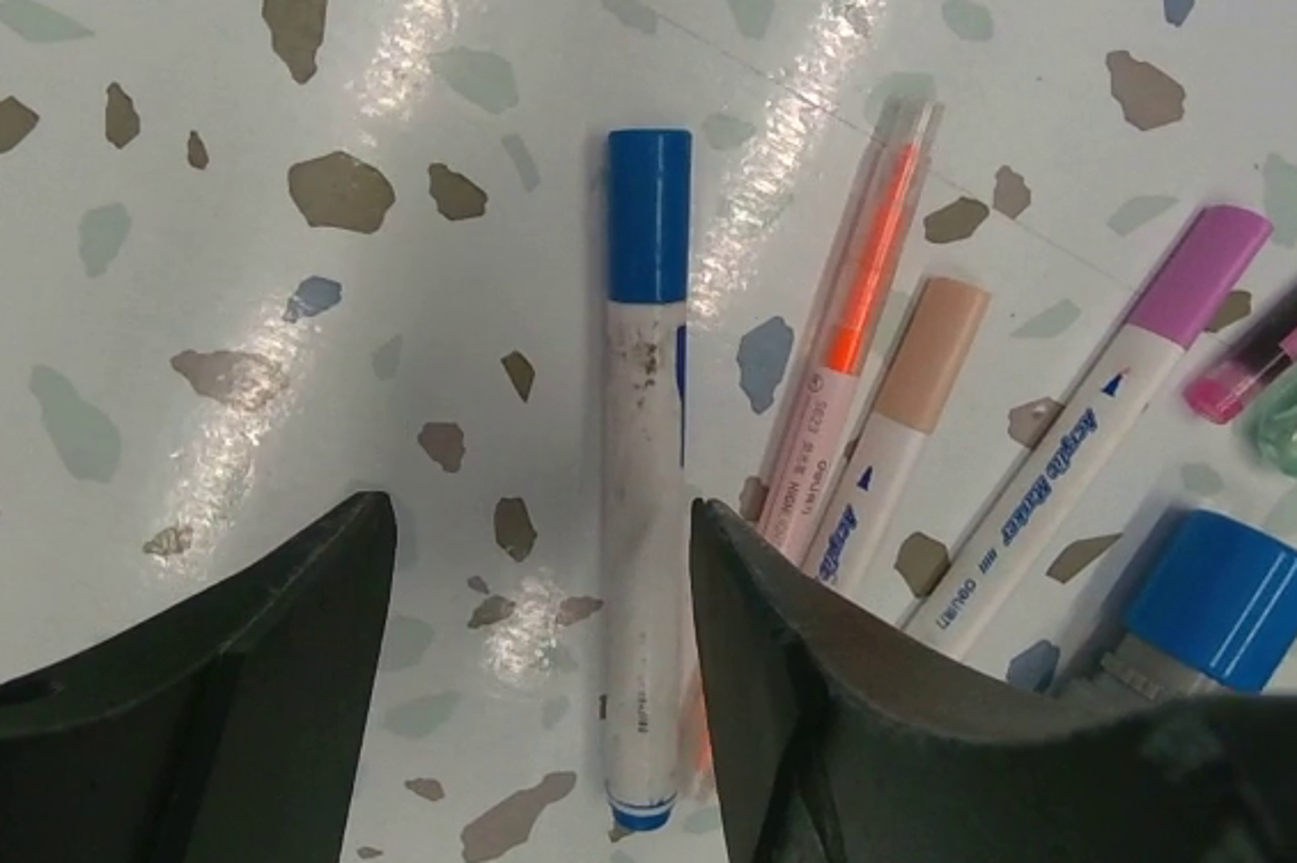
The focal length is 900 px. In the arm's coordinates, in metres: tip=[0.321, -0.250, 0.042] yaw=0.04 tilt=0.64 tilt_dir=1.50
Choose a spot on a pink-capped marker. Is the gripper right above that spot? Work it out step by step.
Pink-capped marker: at (1224, 239)
Spot straight below the gripper: (531, 451)
Error right in the picture ≈ 0.142 m
Error up in the picture ≈ 0.043 m
Picture right, in the arm's axes = (cos(yaw), sin(yaw)) = (cos(0.04), sin(0.04)) = (0.999, 0.040)
Picture up, in the arm's axes = (-sin(yaw), cos(yaw)) = (-0.040, 0.999)
Move = error right × picture right + error up × picture up = 0.142 × (0.999, 0.040) + 0.043 × (-0.040, 0.999) = (0.140, 0.049) m
New position = tip + move = (0.321, -0.250) + (0.140, 0.049) = (0.461, -0.201) m
Length of the move = √(0.140² + 0.049²) = 0.148 m
Lined up (within 0.02 m)? 0.148 ≥ 0.02, so no
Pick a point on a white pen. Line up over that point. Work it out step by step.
White pen: at (643, 315)
Spot straight below the gripper: (531, 451)
Error right in the picture ≈ 0.020 m
Error up in the picture ≈ 0.030 m
Picture right, in the arm's axes = (cos(yaw), sin(yaw)) = (cos(0.04), sin(0.04)) = (0.999, 0.040)
Picture up, in the arm's axes = (-sin(yaw), cos(yaw)) = (-0.040, 0.999)
Move = error right × picture right + error up × picture up = 0.020 × (0.999, 0.040) + 0.030 × (-0.040, 0.999) = (0.019, 0.031) m
New position = tip + move = (0.321, -0.250) + (0.019, 0.031) = (0.340, -0.219) m
Length of the move = √(0.019² + 0.031²) = 0.036 m
Already lined up (within 0.02 m)? 0.036 ≥ 0.02, so no
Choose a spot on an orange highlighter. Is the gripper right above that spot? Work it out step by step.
Orange highlighter: at (790, 517)
Spot straight below the gripper: (531, 451)
Error right in the picture ≈ 0.053 m
Error up in the picture ≈ -0.013 m
Picture right, in the arm's axes = (cos(yaw), sin(yaw)) = (cos(0.04), sin(0.04)) = (0.999, 0.040)
Picture up, in the arm's axes = (-sin(yaw), cos(yaw)) = (-0.040, 0.999)
Move = error right × picture right + error up × picture up = 0.053 × (0.999, 0.040) + (-0.013) × (-0.040, 0.999) = (0.053, -0.011) m
New position = tip + move = (0.321, -0.250) + (0.053, -0.011) = (0.374, -0.261) m
Length of the move = √(0.053² + (-0.011)²) = 0.054 m
Lined up (within 0.02 m)? 0.054 ≥ 0.02, so no
